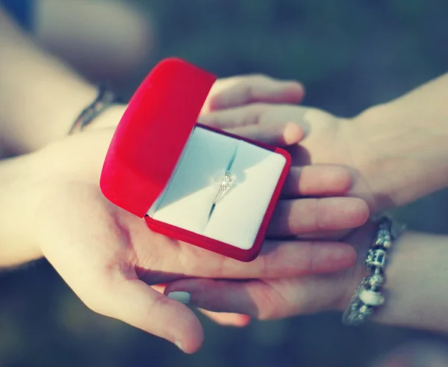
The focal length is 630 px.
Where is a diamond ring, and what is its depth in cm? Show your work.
Position in the image: (223, 186)
Edge pixels: (213, 205), (230, 172)
Apparent size = √((230 - 213)² + (205 - 172)²) = 37 px
True size ≈ 1.7 cm
Distance = focal length × true size / apparent size = 630 × 1.7 / 37 = 28.9 cm
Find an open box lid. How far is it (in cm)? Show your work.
Position in the image: (154, 134)
Edge pixels: (118, 205), (188, 64)
Apparent size = √((188 - 118)² + (205 - 64)²) = 157 px
True size ≈ 6.8 cm
Distance = focal length × true size / apparent size = 630 × 6.8 / 157 = 27.3 cm
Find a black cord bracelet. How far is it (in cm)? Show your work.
Position in the image: (95, 108)
Edge pixels: (69, 134), (112, 91)
Apparent size = √((112 - 69)² + (134 - 91)²) = 61 px
True size ≈ 3.7 cm
Distance = focal length × true size / apparent size = 630 × 3.7 / 61 = 38.2 cm
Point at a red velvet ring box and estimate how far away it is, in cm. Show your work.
Position in the image: (191, 167)
Edge pixels: (131, 99), (260, 248)
Apparent size = √((260 - 131)² + (248 - 99)²) = 197 px
True size ≈ 9.0 cm
Distance = focal length × true size / apparent size = 630 × 9.0 / 197 = 28.8 cm
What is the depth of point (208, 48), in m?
0.451
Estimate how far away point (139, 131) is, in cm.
27.1
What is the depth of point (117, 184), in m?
0.275
